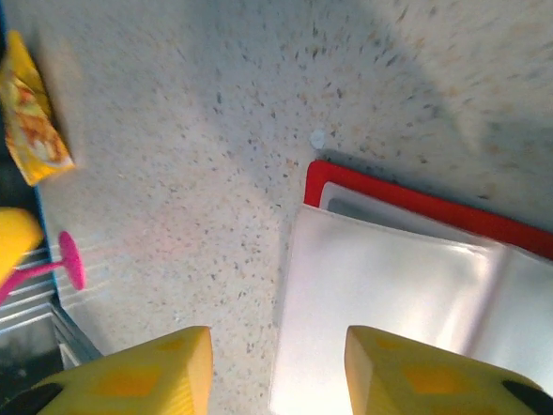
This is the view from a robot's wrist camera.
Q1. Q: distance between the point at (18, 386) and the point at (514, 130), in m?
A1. 0.747

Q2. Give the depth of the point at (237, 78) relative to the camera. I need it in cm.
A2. 17.1

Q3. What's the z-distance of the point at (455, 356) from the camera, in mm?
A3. 72

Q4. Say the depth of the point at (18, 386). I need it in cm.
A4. 58.1

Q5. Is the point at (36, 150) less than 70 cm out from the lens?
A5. Yes.

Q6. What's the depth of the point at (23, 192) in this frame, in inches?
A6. 20.8

